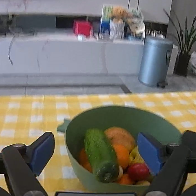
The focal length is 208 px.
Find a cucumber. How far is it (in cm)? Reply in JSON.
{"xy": [100, 158], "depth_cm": 22.9}
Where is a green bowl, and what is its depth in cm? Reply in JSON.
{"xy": [122, 120], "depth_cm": 39.6}
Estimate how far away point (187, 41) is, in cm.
199.8
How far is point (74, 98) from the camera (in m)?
0.568
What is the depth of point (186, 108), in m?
0.582
